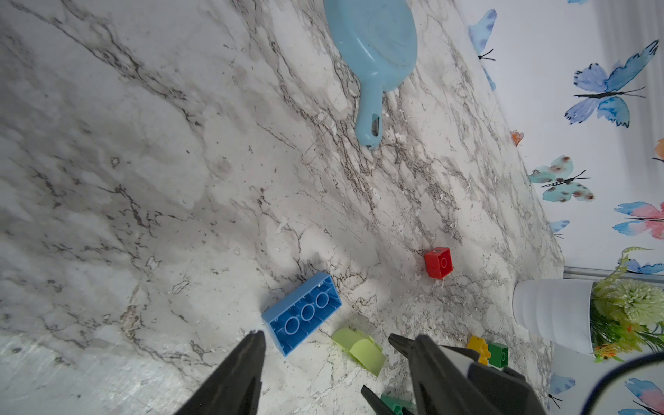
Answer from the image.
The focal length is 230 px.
Prompt: Please give the horizontal and the vertical move that line up the jaws with the pale blue plastic scoop @ [372, 43].
Response: Move 4.0 centimeters right and 12.6 centimeters up.

Prompt: What's the along-axis gap between the gripper tips and the pale blue plastic scoop @ [372, 43]?
Response: 23.8 centimeters more.

